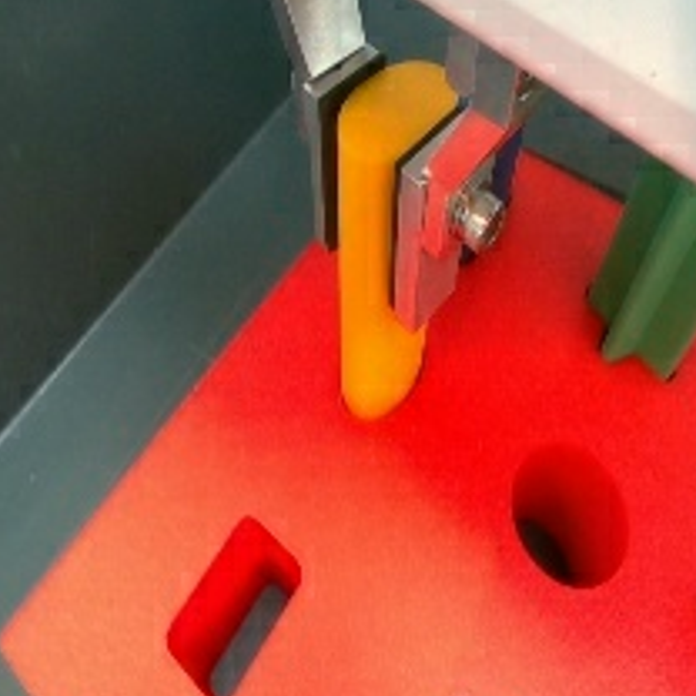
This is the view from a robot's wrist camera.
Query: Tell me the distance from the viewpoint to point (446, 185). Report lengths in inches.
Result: 4.3
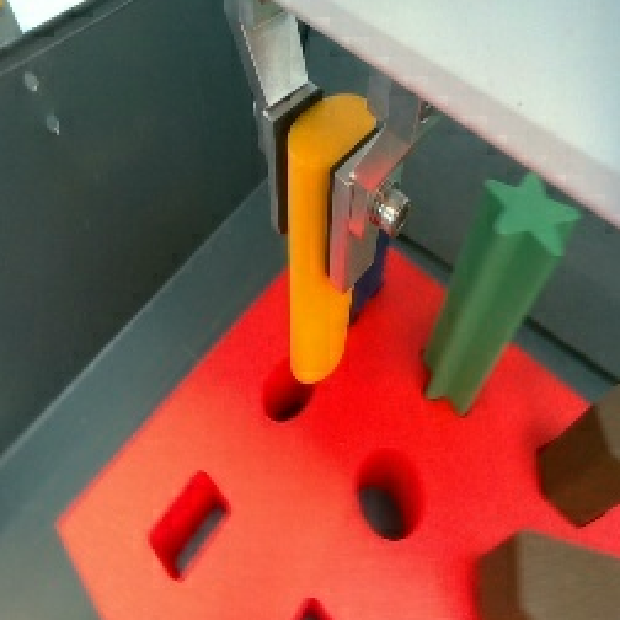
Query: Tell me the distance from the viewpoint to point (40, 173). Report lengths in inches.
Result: 9.0
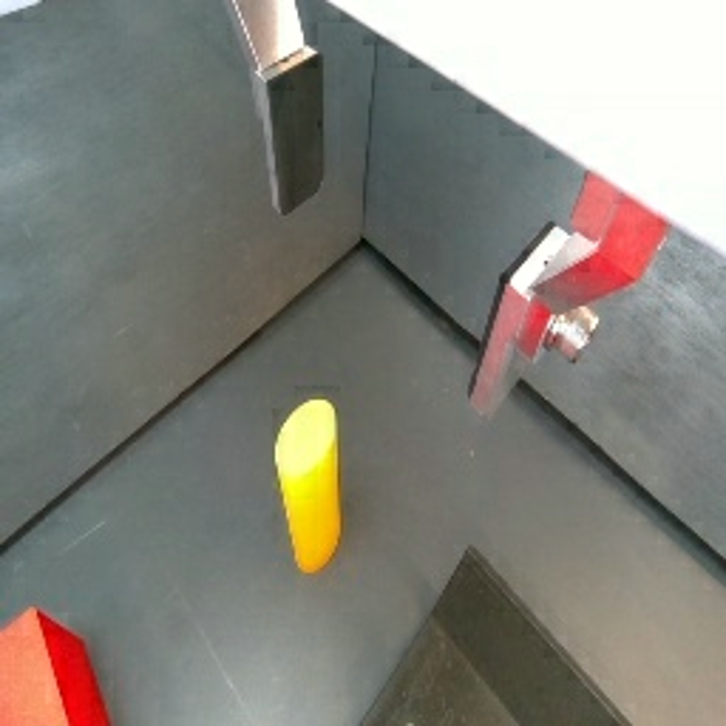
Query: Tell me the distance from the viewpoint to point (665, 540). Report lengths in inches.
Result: 11.4
